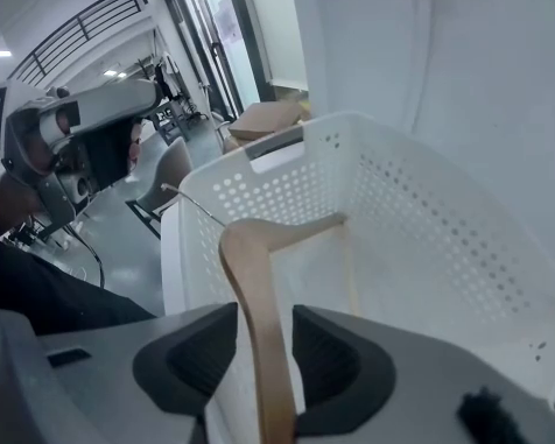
Of the two, the surface at column 328, row 259 and the surface at column 102, row 256, which is closest to the camera?
the surface at column 328, row 259
Give me the range from the camera to the surface at column 117, row 191.
219.6cm
Depth of the surface at column 324, row 296 from the viewer?
29.5cm
